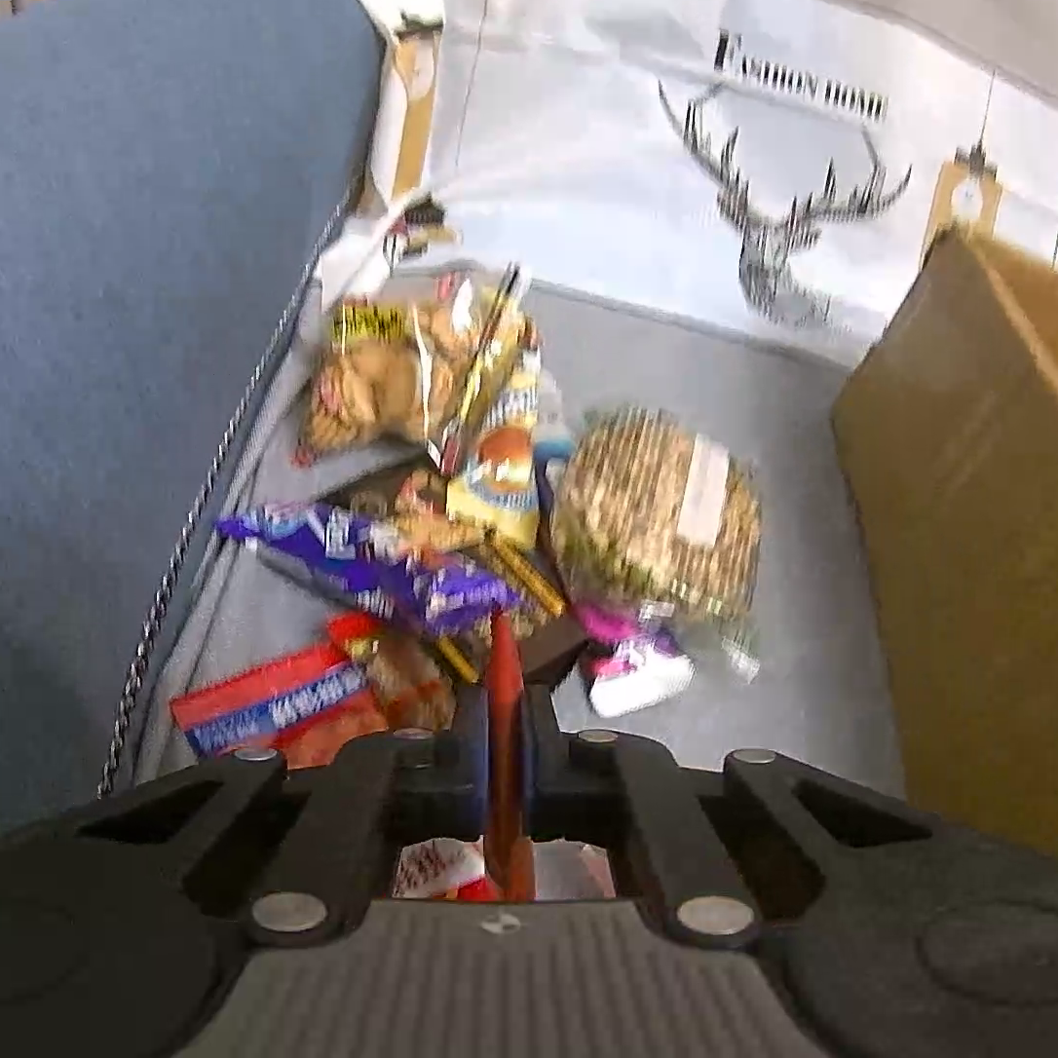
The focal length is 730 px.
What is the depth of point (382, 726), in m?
0.21
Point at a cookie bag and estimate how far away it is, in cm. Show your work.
Location: (415, 361)
Edge pixels: (320, 359), (511, 372)
Span in pixels = √((511 − 320)² + (372 − 359)²) = 191 px
Physical span ≈ 7.9 cm
Distance = focal length × physical span ÷ span in pixels = 730 × 7.9 ÷ 191 = 30.2 cm
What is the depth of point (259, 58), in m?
0.23
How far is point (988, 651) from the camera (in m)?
0.21
